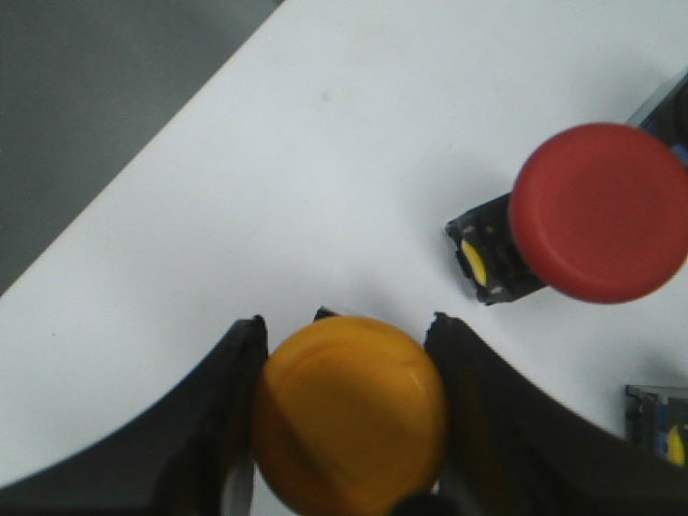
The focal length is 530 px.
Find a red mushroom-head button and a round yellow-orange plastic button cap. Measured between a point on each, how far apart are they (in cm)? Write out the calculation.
Red mushroom-head button: pixel (597, 211), depth ≈ 11.1 cm
Round yellow-orange plastic button cap: pixel (349, 413), depth ≈ 10.1 cm
Gap across the image ≈ 6.5 cm
Depth gap = 11.1 - 10.1 = 1.0 cm
Total distance = √(gap across the image² + depth gap²) = √(6.5² + 1.0²) = 6.6 cm
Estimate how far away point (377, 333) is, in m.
0.11
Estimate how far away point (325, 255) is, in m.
0.19
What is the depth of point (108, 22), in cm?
101.4
